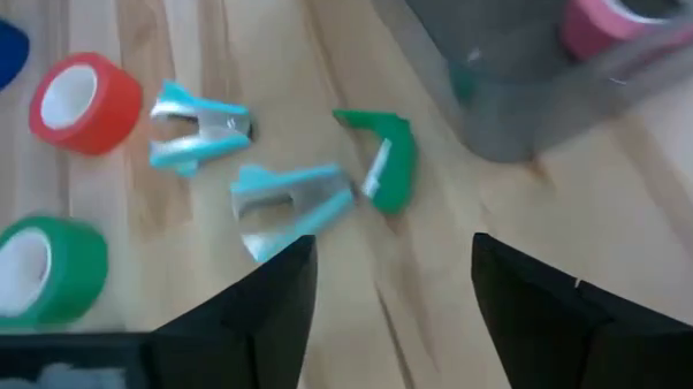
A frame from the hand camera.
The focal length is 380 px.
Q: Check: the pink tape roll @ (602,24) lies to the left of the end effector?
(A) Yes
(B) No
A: B
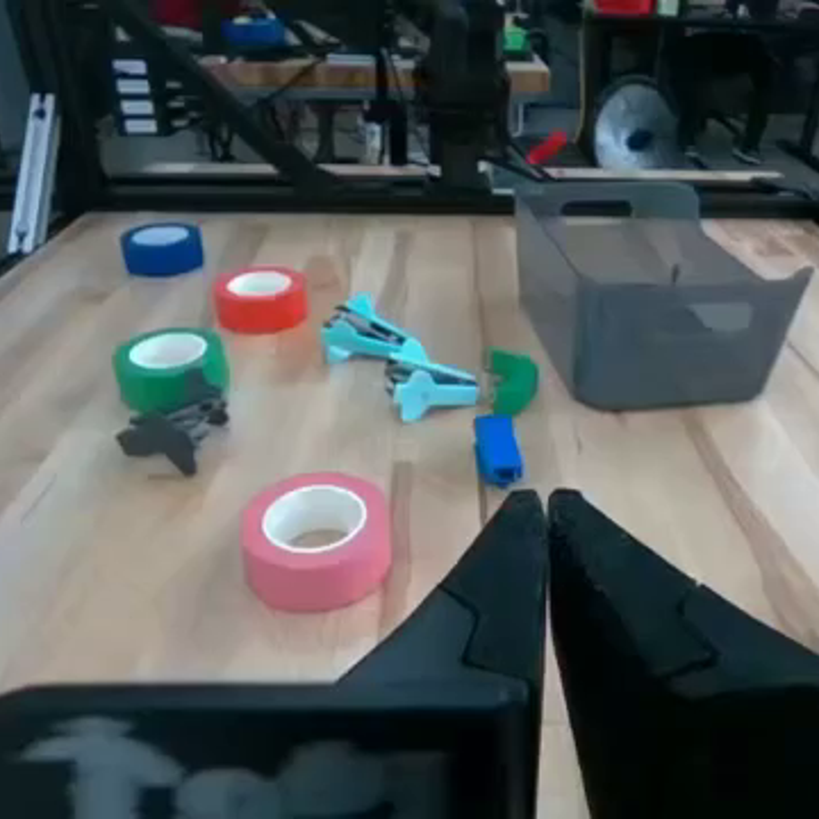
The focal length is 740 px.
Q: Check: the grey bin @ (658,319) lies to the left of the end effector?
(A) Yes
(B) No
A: B
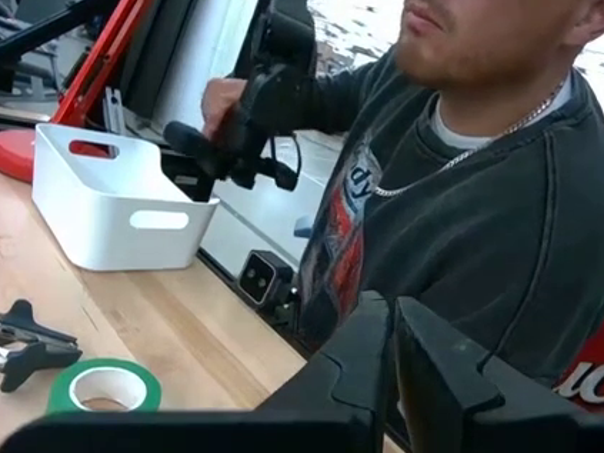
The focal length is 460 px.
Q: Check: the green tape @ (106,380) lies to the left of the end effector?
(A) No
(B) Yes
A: B
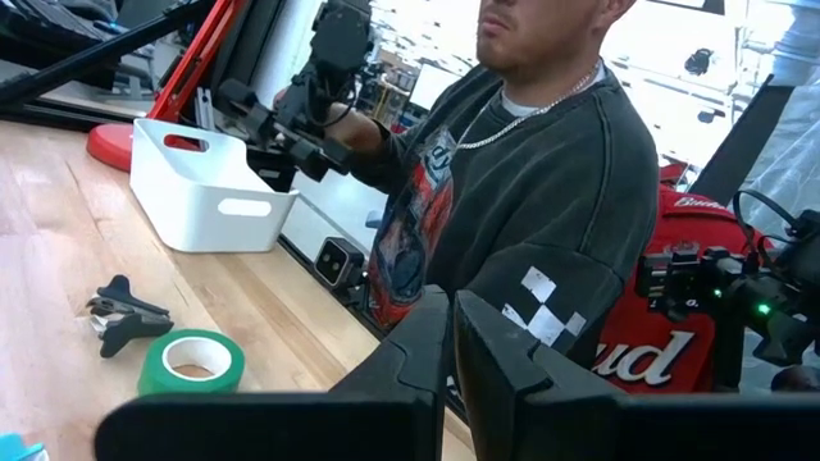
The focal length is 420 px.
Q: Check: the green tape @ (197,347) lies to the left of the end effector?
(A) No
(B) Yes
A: B
